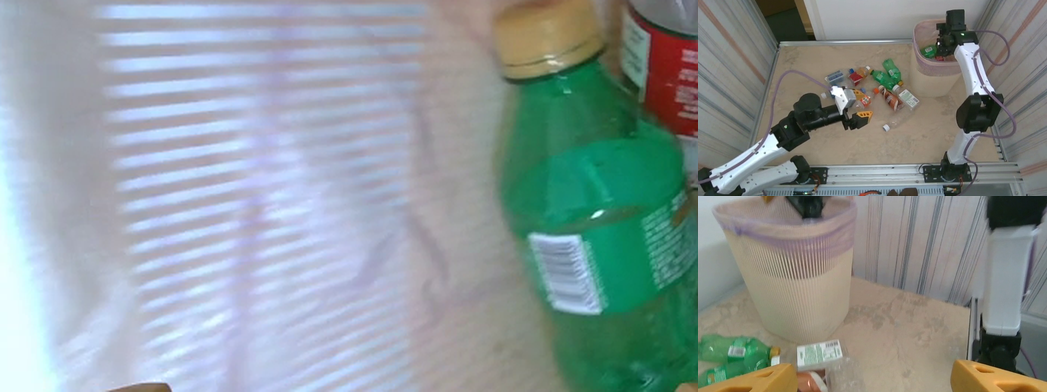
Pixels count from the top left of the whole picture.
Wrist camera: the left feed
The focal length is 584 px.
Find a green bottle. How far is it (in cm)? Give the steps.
Pixel: (607, 265)
Endpoints: (517, 239), (689, 188)
Size in pixels = sqrt((689 - 517)^2 + (239 - 188)^2) = 179 px
Physical size ≈ 5.5 cm
Distance = focal length * physical size / size in pixels = 584 * 5.5 / 179 = 17.9 cm
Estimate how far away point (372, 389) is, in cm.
20.0
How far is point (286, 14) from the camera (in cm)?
14.0
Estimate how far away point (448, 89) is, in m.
0.188
